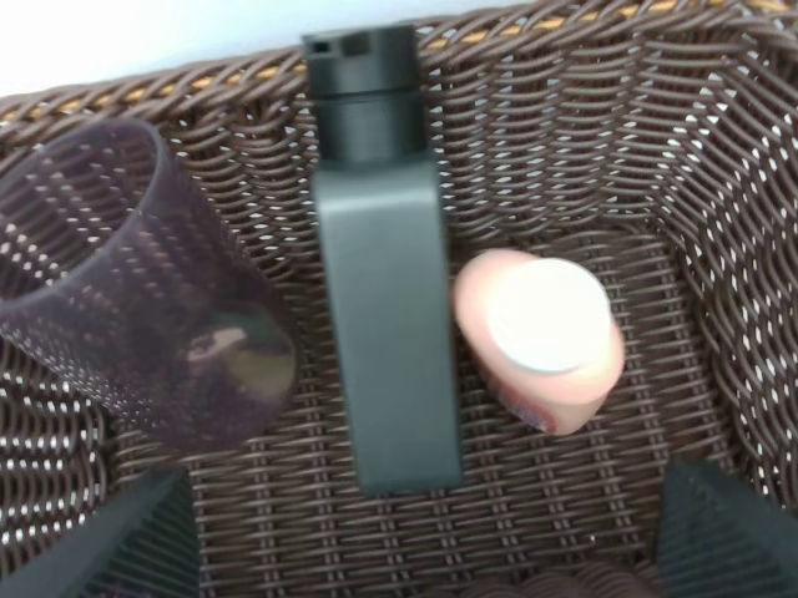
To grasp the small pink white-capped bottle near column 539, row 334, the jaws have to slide right.
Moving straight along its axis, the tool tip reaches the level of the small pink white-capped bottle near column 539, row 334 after 6.6 cm.
